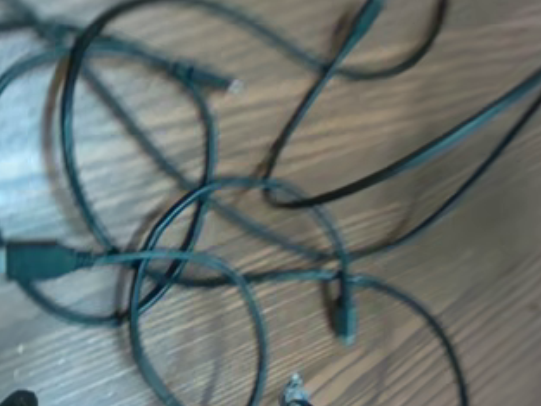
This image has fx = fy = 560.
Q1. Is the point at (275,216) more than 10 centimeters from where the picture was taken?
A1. Yes

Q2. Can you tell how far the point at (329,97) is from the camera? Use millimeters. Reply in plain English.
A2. Measured from the camera, the point at (329,97) is 327 millimeters away.

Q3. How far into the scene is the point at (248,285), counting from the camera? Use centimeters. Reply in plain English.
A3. The camera sees the point at (248,285) at a depth of 29.0 centimeters.

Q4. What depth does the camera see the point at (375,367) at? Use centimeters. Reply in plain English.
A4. Looking through the camera, the point at (375,367) is about 34.4 centimeters away.

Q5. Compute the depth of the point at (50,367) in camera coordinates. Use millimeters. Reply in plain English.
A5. The point at (50,367) lies at roughly 235 millimeters from the camera.

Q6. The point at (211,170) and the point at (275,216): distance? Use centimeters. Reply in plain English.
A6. A string stretched from the point at (211,170) to the point at (275,216) would measure 4.6 centimeters.

